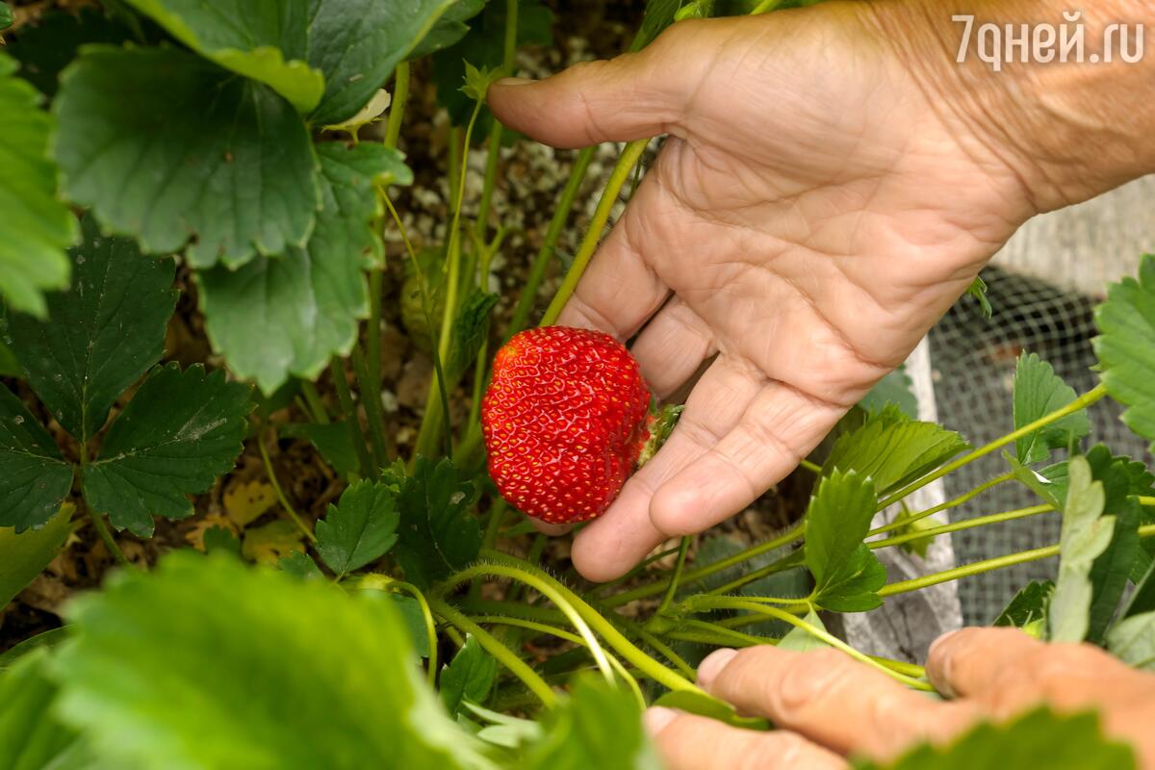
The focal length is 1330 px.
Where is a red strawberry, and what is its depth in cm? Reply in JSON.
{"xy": [565, 422], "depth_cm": 35.0}
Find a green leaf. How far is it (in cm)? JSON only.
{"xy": [185, 156], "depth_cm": 25.9}
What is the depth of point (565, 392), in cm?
35.0
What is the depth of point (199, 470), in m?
0.328
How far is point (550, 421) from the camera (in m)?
0.350
